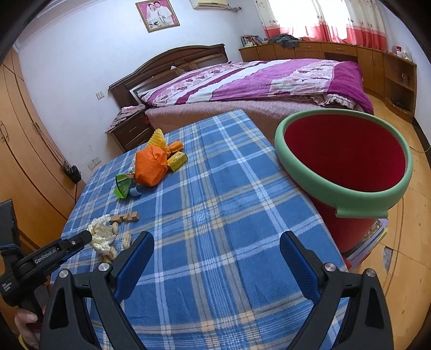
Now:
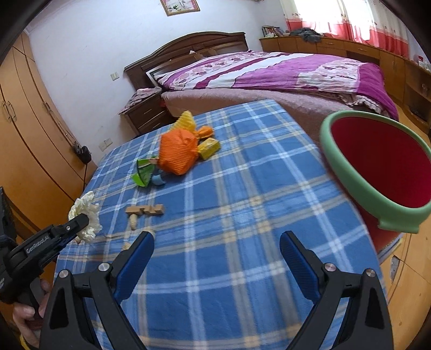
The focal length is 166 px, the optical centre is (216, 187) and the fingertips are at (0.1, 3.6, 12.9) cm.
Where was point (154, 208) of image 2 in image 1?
[131, 215]
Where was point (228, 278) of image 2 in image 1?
[186, 269]
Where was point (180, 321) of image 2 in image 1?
[150, 308]
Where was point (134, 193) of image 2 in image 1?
[116, 204]
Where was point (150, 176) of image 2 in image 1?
[128, 189]
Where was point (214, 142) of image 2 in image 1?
[181, 155]
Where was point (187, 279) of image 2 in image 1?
[155, 271]
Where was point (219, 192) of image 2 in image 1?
[183, 198]
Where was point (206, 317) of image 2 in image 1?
[169, 304]
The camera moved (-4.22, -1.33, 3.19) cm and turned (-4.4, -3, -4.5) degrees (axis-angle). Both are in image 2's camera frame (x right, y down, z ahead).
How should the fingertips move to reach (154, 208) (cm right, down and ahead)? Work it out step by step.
In image 1: (131, 215)
Lens distortion: too large to triangulate
Estimated depth ≈ 22.6 cm
Right of the camera ≈ -8.9 cm
Down from the camera ≈ 3.1 cm
From the fingertips = (right, down, depth) - fingertips = (-8.9, 3.1, 22.6) - (0.1, 3.6, 12.9) = (-9.0, -0.5, 9.7) cm
If I closed now, would that point be between the fingertips? no
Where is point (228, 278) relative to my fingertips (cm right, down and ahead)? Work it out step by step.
In image 1: (186, 269)
Lens distortion: too large to triangulate
Estimated depth ≈ 14.5 cm
Right of the camera ≈ 1.2 cm
Down from the camera ≈ 9.0 cm
From the fingertips = (right, down, depth) - fingertips = (1.2, 9.0, 14.5) - (0.1, 3.6, 12.9) = (1.1, 5.4, 1.6) cm
If I closed now, would that point be between the fingertips? no
